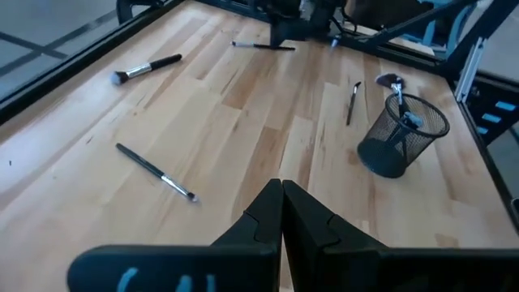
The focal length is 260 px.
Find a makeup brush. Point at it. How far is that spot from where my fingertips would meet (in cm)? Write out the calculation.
Where the fingertips would meet: pixel (285, 194), depth ≈ 11.0 cm
Makeup brush: pixel (119, 77), depth ≈ 42.3 cm
Ahead = object depth − fingertip depth = 42.3 − 11.0 = 31.3 cm
Right of the fingertips ≈ -24.0 cm
Down from the fingertips ≈ -13.5 cm
Straight-line distance = √(ahead² + right² + down²) = √(31.3² + (-24.0)² + (-13.5)²) = 41.7 cm
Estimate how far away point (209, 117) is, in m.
0.419
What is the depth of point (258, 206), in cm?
7.9
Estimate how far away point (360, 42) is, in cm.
68.8
